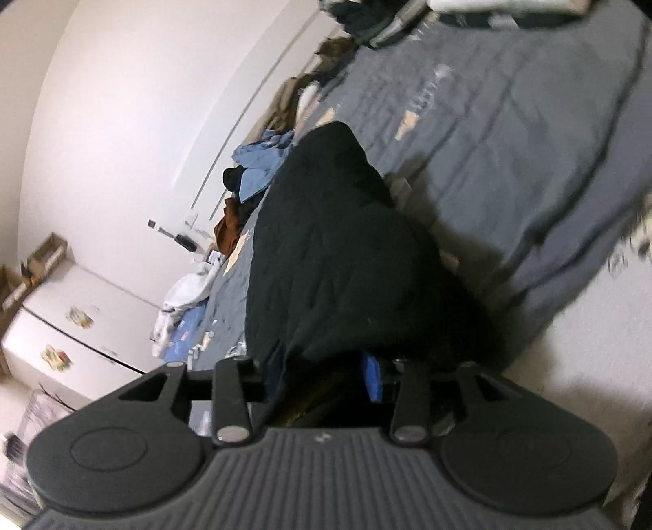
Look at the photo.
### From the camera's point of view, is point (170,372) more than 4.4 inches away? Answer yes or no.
no

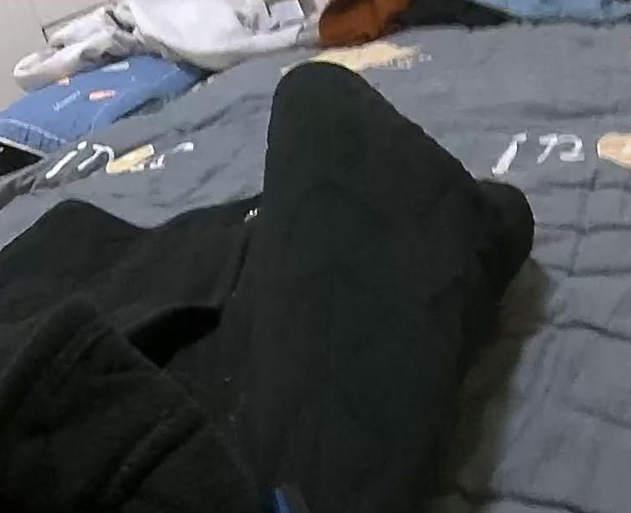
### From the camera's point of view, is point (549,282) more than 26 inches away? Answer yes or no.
no

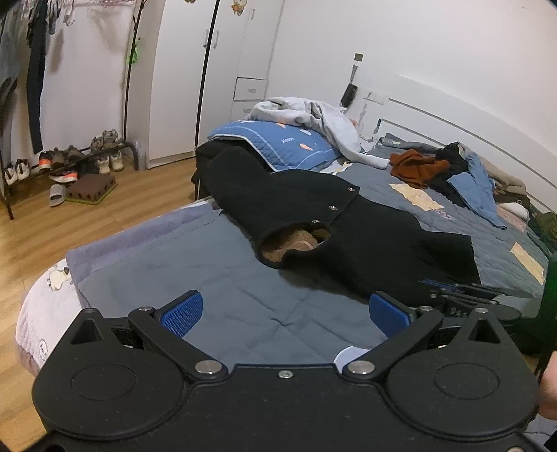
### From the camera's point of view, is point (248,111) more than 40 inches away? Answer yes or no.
yes

